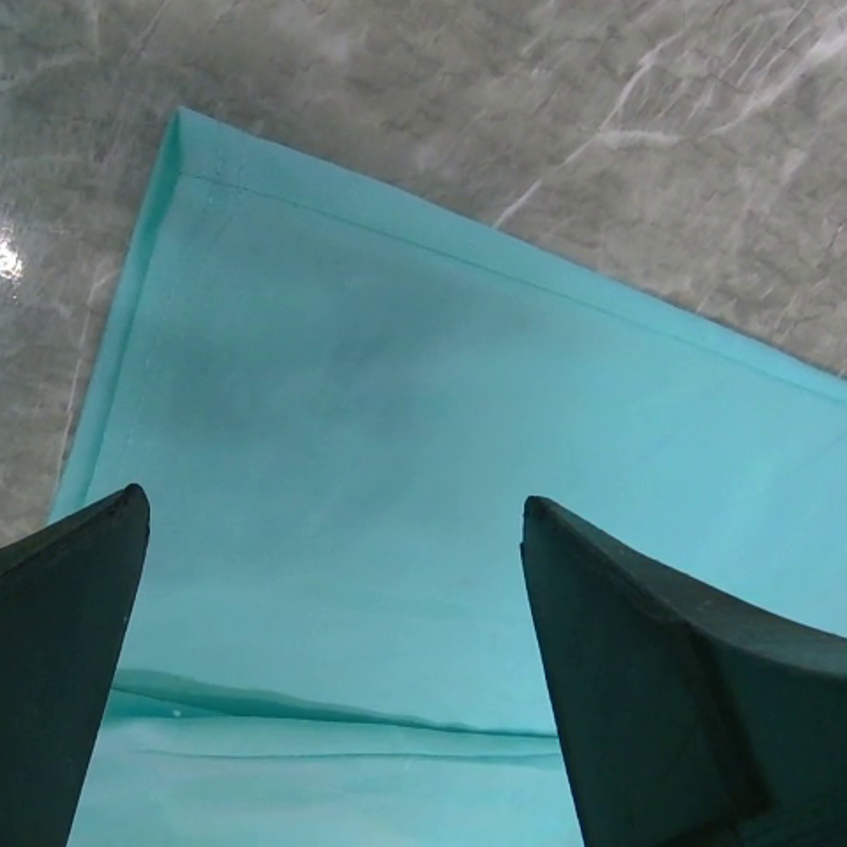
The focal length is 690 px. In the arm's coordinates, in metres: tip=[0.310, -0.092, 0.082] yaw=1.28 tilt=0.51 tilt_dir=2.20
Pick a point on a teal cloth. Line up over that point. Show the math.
Teal cloth: at (344, 371)
Where the gripper would land: (265, 381)
Gap right in the picture ≈ 0.025 m
Gap up in the picture ≈ 0.000 m
Picture right, in the arm's axes = (cos(yaw), sin(yaw)) = (cos(1.28), sin(1.28)) = (0.287, 0.958)
Picture up, in the arm's axes = (-sin(yaw), cos(yaw)) = (-0.958, 0.287)
Move = gap right × picture right + gap up × picture up = 0.025 × (0.287, 0.958) + 0.000 × (-0.958, 0.287) = (0.007, 0.024) m
Target = tip + move = (0.310, -0.092) + (0.007, 0.024) = (0.317, -0.068) m
Length of the move = √(0.007² + 0.024²) = 0.025 m
Lined up before the move (within 0.02 m)? 0.025 ≥ 0.02, so no
